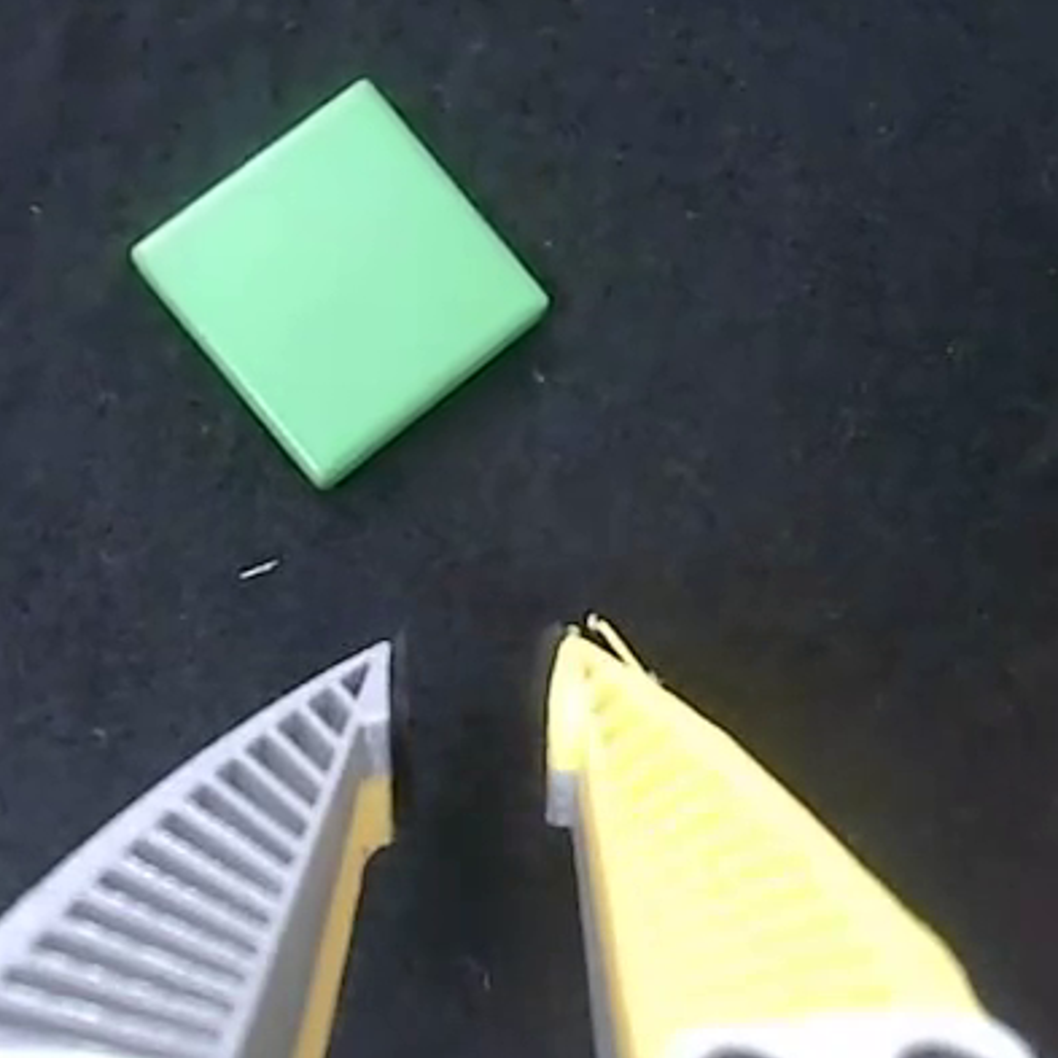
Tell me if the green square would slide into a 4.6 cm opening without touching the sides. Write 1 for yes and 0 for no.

1

